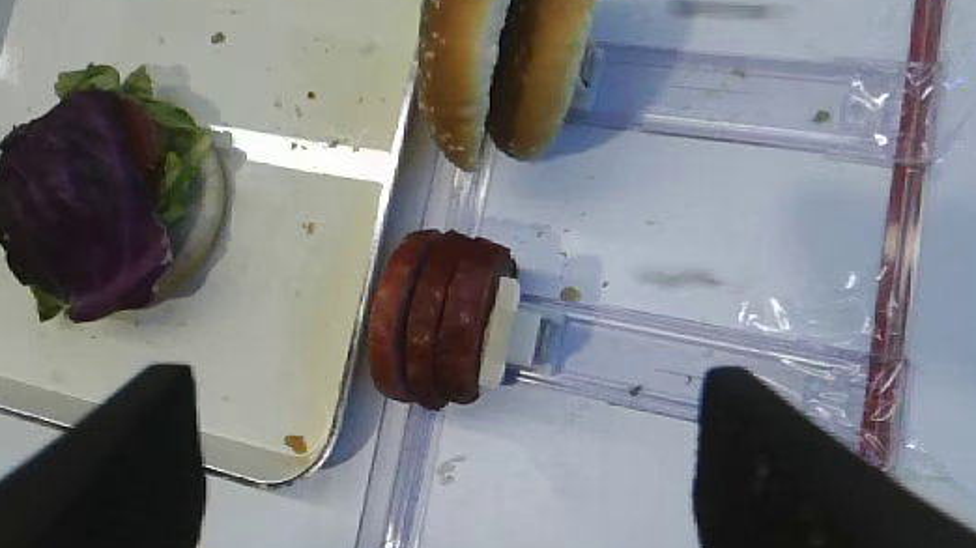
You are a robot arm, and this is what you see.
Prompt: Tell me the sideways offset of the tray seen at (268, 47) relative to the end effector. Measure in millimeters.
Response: 84 mm left

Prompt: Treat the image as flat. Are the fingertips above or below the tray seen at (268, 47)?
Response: below

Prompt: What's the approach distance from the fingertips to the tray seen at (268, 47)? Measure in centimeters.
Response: about 32.9 cm

